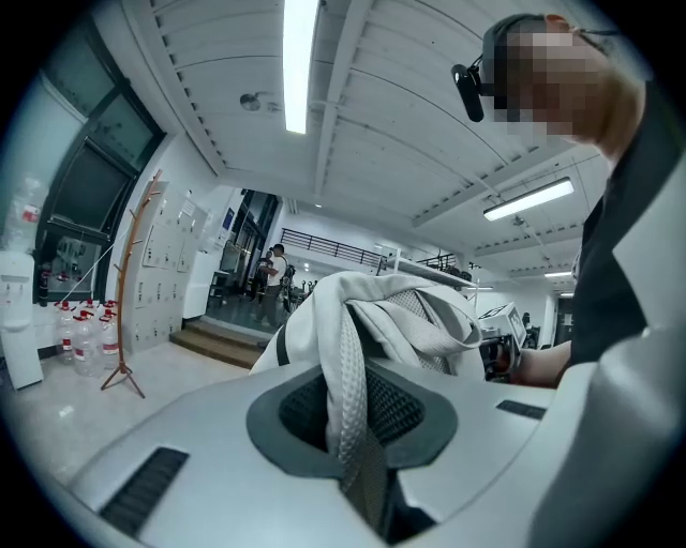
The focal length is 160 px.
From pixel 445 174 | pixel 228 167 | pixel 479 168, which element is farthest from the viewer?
pixel 228 167

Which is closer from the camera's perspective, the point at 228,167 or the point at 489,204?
the point at 489,204

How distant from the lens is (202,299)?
2192mm

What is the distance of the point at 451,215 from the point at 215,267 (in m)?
5.168

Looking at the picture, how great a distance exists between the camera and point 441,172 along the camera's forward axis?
1810mm

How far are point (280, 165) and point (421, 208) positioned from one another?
8.638ft

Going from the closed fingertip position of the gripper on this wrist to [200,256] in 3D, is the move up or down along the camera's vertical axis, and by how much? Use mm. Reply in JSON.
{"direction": "up", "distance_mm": 355}

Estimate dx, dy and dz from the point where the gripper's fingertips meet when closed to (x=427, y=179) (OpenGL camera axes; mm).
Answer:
(1137, 1450, -1902)

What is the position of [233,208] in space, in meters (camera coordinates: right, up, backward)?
(-2.822, 1.658, -3.333)

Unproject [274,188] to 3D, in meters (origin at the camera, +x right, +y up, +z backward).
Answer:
(-1.387, 1.649, -2.716)

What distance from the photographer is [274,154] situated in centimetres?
209.1

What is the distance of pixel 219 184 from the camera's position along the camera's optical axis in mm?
2514

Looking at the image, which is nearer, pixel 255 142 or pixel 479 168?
pixel 479 168

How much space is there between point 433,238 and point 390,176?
5.924 feet

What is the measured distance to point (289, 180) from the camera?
2.727m

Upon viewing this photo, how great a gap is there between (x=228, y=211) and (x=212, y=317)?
2.430 m

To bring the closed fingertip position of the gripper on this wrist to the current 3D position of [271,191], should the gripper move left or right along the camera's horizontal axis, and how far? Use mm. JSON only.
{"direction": "left", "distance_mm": 1458}

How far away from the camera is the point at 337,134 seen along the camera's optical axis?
1.628 metres

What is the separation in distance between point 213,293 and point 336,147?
4.007m

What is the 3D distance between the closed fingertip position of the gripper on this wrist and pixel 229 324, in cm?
326.9

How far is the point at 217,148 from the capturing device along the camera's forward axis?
1.901m

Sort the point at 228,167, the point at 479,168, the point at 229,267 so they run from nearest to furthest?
the point at 479,168 < the point at 228,167 < the point at 229,267

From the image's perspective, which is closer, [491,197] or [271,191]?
[491,197]

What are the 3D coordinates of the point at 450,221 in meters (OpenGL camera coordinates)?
(2.045, 1.087, -2.831)

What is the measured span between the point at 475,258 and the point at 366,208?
3237mm

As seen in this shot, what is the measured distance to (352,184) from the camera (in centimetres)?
258.5

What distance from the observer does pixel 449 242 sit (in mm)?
3396
